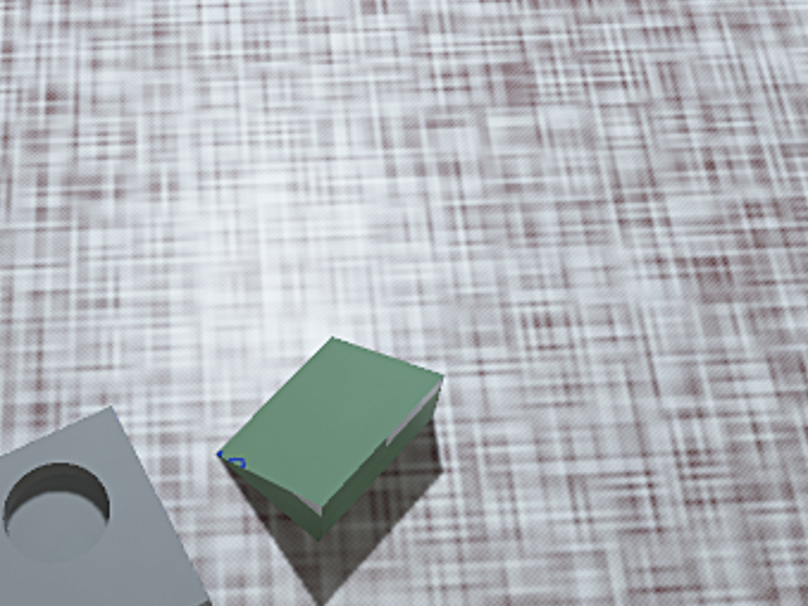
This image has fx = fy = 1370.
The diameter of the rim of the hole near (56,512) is 3.1 centimeters.
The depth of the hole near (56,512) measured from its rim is 0.9 centimeters.
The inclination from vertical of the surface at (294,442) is 55 deg.
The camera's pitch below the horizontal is 60 deg.
